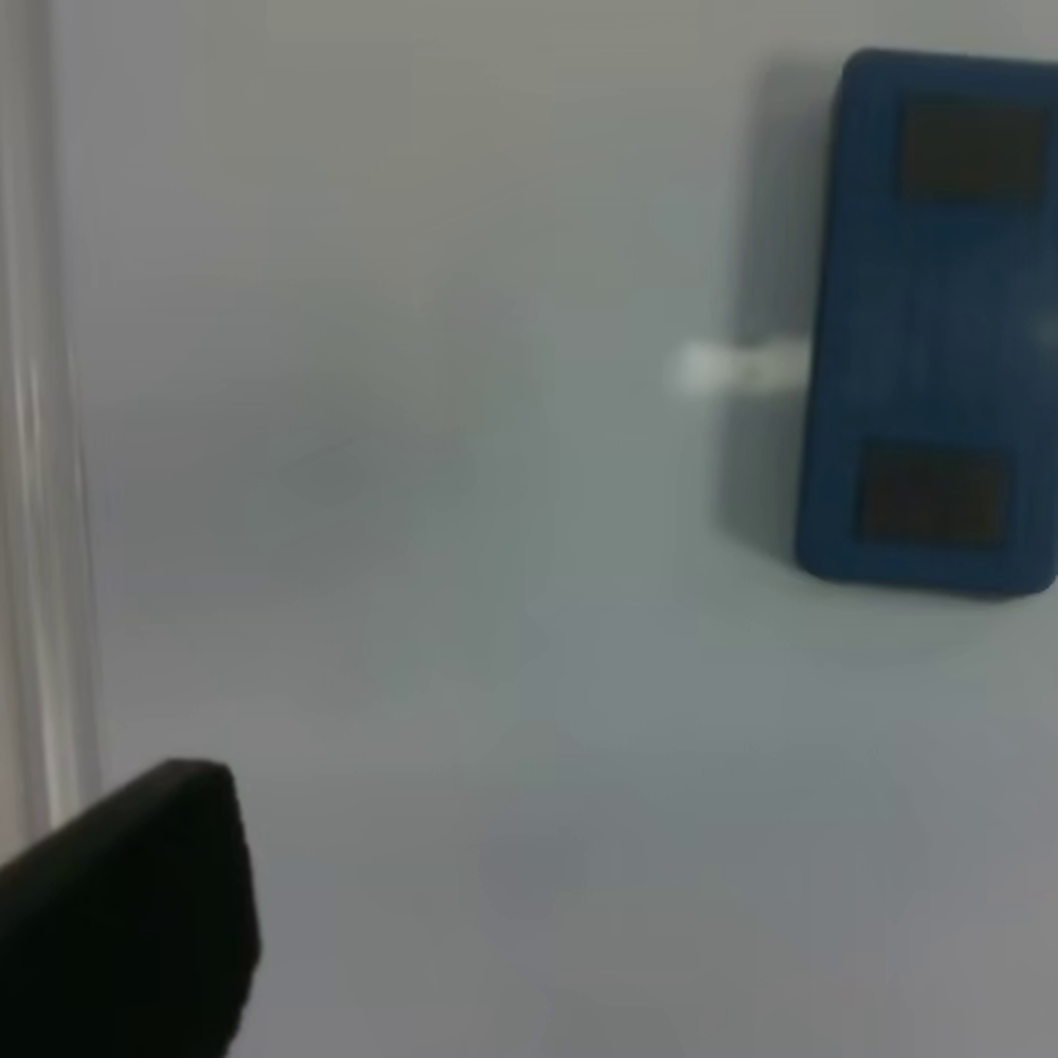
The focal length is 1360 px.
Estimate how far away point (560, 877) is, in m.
0.309
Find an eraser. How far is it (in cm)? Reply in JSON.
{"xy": [953, 322], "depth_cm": 27.9}
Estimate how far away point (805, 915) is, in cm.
30.7
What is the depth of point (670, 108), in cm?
29.9
